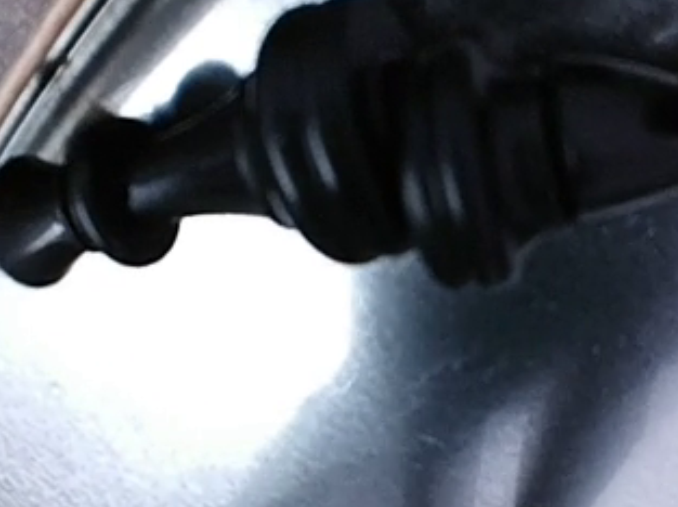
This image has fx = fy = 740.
Input: What distance separates the point at (267,334) from the camera in centimetres? Say it as you would aloud.
Output: seven centimetres
Input: What's the z-distance of the point at (386,427) from the camera in centimetres? Say it as you would aloud.
Output: eight centimetres
Input: What's the straight distance from the point at (386,427) over to the point at (187,345) in centimetres? Say it as you would aloud.
Output: two centimetres
Input: Measure the straight-line distance from the point at (598,293) to the point at (267,334). Answer in centimetres. Say it as you would aloud.
Output: three centimetres
Input: From this vantage point, how far off is the point at (438,469) in centimetres? Say it as you would aloud.
Output: eight centimetres
Input: Does the gap between the lens and the point at (598,293) exceed 15 centimetres?
Output: no
